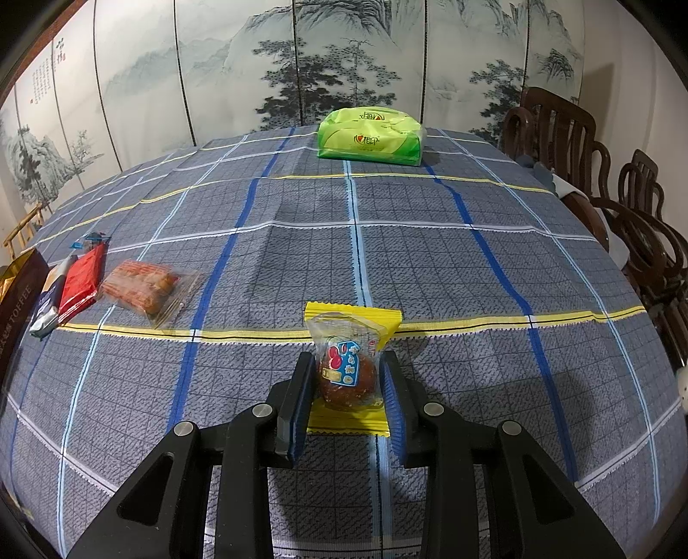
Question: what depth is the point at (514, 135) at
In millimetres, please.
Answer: I'd say 842mm.

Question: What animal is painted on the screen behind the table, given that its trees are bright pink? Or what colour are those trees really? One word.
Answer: Black

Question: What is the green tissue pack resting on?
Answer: The checked tablecloth

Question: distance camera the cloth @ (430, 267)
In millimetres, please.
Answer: Looks like 177mm.

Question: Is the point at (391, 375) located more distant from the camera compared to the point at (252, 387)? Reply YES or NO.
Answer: NO.

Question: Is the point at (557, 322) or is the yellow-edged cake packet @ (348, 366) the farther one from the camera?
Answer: I'd go with the point at (557, 322).

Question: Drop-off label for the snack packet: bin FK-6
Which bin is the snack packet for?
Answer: The snack packet goes in bin FK-6.

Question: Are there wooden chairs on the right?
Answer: Yes, there are wooden chairs on the right.

